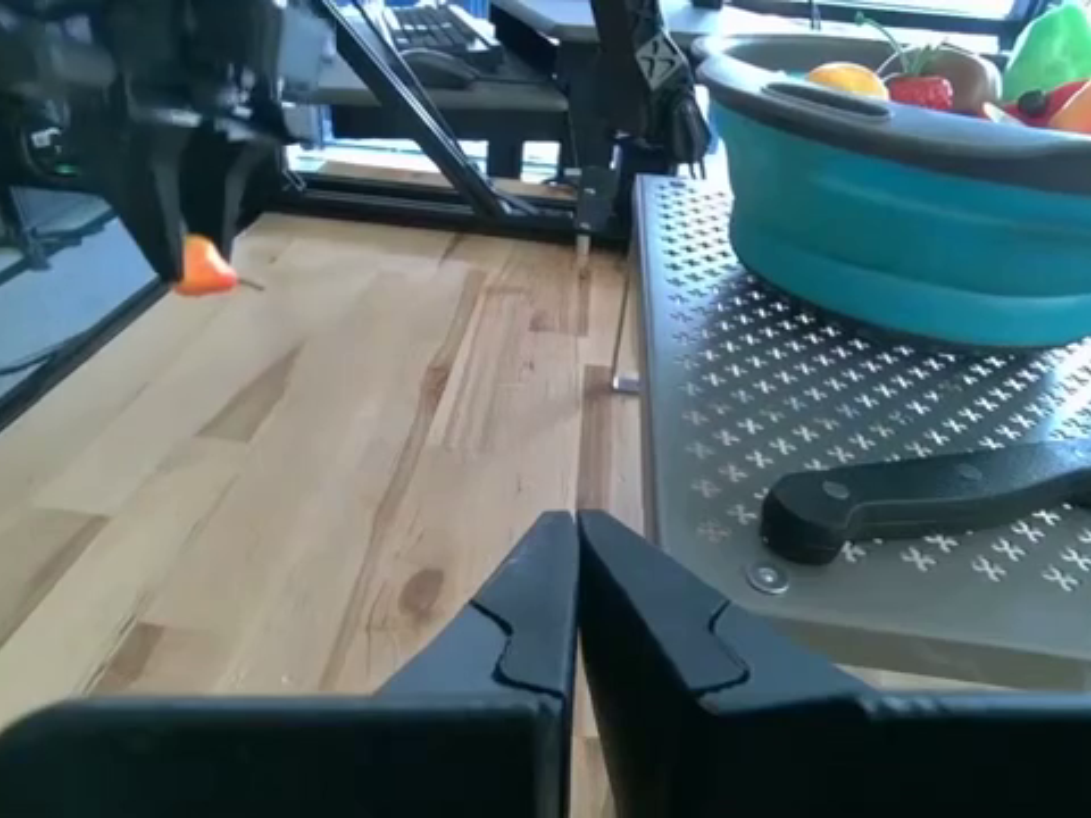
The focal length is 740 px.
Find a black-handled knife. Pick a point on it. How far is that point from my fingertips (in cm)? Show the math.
Where the fingertips would meet: at (586, 535), depth ≈ 10.9 cm
Black-handled knife: at (978, 487), depth ≈ 17.2 cm
Ahead = object depth − fingertip depth = 17.2 − 10.9 = 6.3 cm
Right of the fingertips ≈ 9.9 cm
Down from the fingertips ≈ 0.0 cm
Straight-line distance = √(ahead² + right² + down²) = √(6.3² + 9.9² + 0.0²) = 11.7 cm
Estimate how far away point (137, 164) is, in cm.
33.5
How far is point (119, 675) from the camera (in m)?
0.28
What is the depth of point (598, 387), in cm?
47.8
